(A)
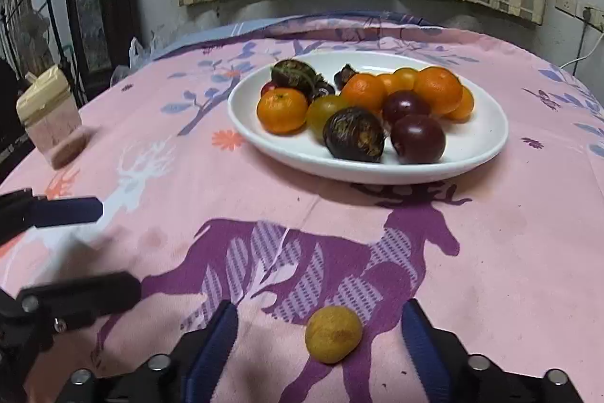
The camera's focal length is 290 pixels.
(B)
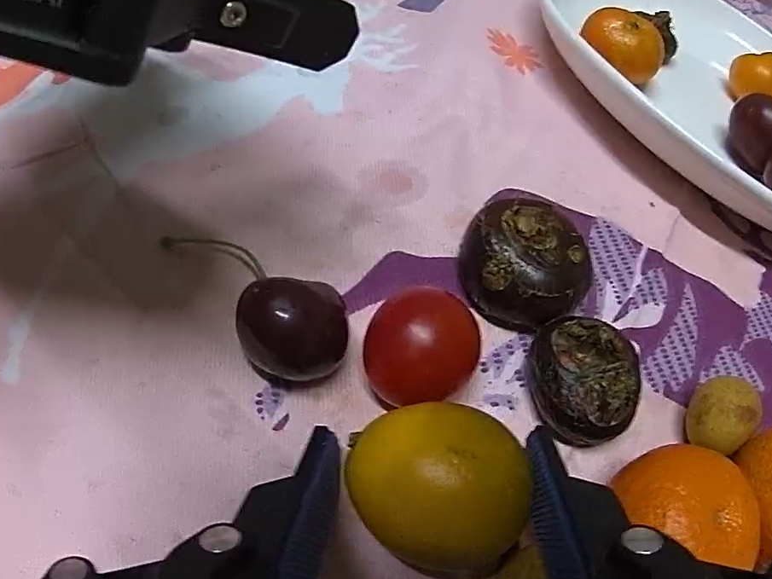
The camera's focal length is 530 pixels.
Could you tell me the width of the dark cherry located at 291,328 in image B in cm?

2.8

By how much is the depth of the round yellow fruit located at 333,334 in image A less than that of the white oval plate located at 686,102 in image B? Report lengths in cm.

13.4

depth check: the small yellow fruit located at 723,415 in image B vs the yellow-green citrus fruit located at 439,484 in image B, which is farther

small yellow fruit

